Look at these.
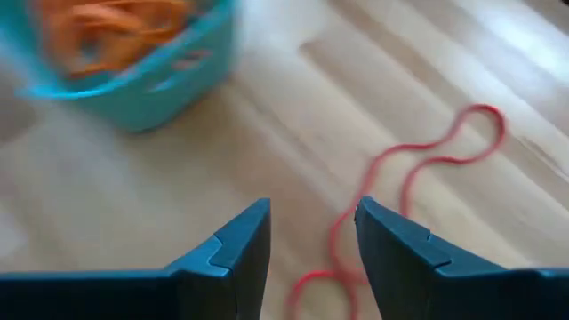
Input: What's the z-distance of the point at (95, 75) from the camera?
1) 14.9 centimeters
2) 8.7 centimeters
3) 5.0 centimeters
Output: 1
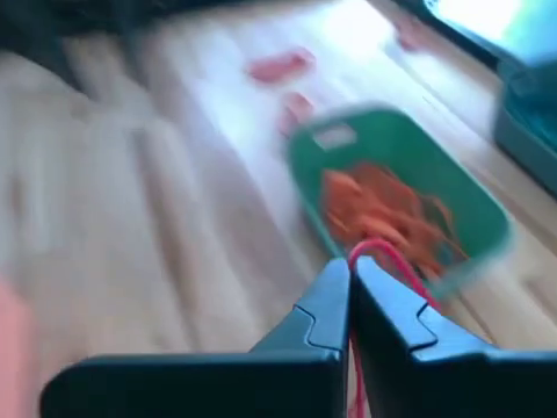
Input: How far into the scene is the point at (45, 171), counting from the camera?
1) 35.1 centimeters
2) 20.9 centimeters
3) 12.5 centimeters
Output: 1
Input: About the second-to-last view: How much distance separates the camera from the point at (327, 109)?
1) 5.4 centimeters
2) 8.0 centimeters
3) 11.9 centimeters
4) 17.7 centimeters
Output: 4
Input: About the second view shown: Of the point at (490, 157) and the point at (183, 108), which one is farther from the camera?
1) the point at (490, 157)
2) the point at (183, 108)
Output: 2
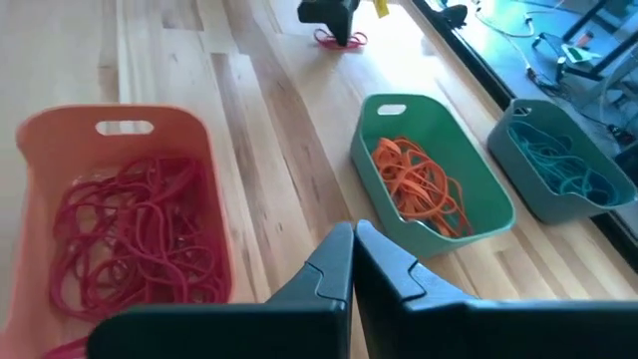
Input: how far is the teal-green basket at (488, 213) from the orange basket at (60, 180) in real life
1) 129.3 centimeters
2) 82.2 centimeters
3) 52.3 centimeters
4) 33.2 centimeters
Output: 4
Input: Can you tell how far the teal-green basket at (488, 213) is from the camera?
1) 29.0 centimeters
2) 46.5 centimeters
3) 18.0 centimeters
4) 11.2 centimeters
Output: 1
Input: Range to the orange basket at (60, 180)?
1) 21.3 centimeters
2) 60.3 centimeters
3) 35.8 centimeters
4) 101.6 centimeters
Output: 1
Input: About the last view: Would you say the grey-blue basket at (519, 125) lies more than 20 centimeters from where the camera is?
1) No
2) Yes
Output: 2
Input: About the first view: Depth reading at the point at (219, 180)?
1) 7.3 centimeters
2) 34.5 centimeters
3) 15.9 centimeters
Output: 3
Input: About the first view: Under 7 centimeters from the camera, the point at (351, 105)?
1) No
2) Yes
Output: 1
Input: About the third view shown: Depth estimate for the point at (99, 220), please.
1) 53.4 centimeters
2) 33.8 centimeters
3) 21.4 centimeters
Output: 3
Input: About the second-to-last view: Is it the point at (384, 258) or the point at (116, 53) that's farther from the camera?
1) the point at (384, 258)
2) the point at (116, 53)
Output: 2
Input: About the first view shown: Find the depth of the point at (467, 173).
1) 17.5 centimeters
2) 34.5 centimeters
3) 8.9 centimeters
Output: 1
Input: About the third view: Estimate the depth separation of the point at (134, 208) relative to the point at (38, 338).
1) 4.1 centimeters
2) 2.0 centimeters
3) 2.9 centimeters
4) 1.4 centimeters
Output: 1
